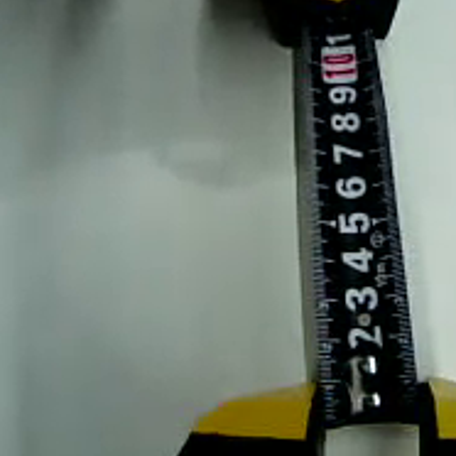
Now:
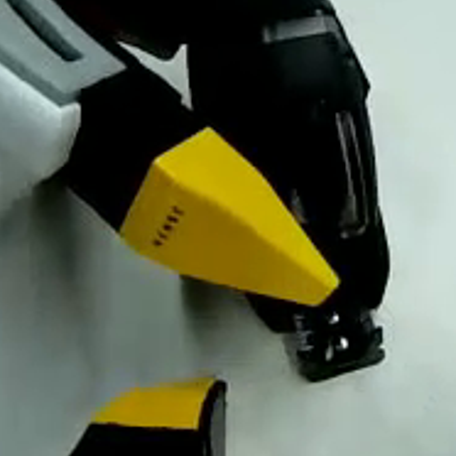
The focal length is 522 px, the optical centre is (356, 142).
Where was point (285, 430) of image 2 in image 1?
[262, 158]
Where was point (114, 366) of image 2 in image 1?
[117, 86]
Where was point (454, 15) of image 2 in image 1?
out of view
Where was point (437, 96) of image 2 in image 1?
out of view
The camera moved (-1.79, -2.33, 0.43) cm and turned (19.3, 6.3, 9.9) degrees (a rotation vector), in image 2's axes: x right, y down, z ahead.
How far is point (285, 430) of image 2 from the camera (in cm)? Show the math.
In image 1: (262, 158)
Lens distortion: too large to triangulate
Depth by eye: about 13.5 cm
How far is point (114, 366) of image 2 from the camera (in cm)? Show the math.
In image 1: (117, 86)
Lens distortion: too large to triangulate
Depth by eye: about 14.8 cm
